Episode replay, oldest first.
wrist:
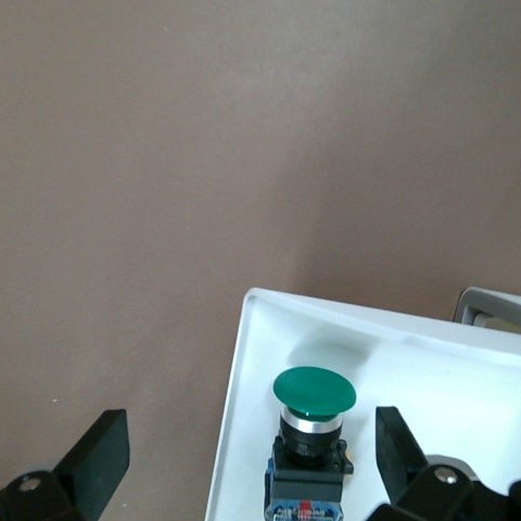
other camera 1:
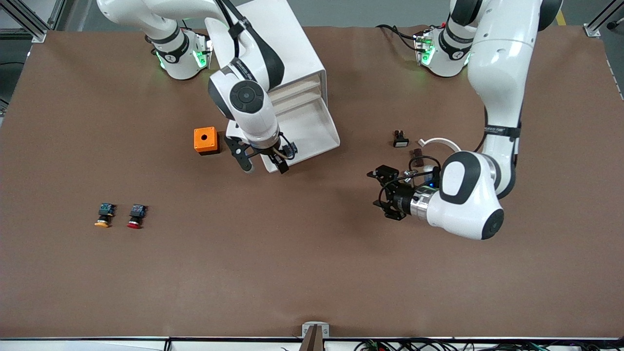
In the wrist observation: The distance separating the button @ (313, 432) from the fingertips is 3.7cm.
